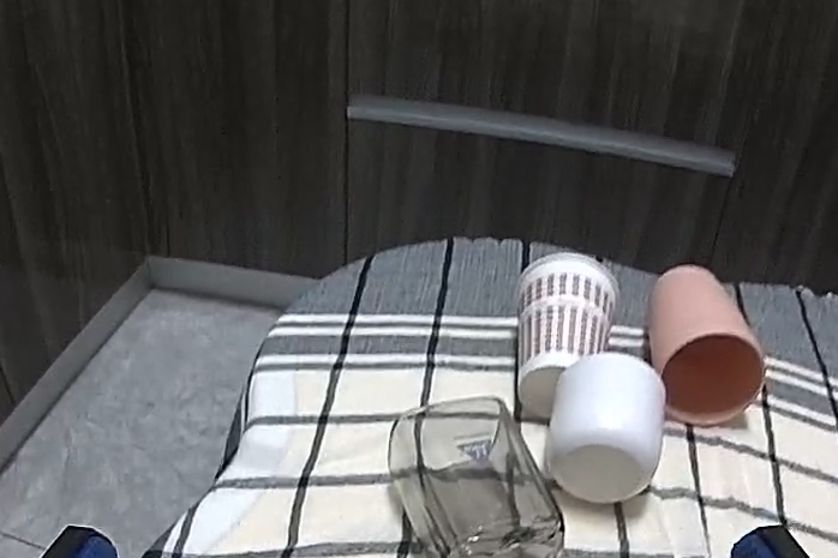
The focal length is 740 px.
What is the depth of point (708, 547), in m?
0.39
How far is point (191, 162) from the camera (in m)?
1.22
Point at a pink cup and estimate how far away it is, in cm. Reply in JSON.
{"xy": [708, 361], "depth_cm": 48.6}
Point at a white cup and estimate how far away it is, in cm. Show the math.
Position in the image: (609, 406)
Edge pixels: (597, 503), (614, 353)
Span in the image = √((614 - 597)² + (503 - 353)²) = 151 px
Real span ≈ 8.8 cm
Depth = focal length · real span / span in the image = 740 · 8.8 / 151 = 43.1 cm
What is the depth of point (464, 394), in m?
0.49
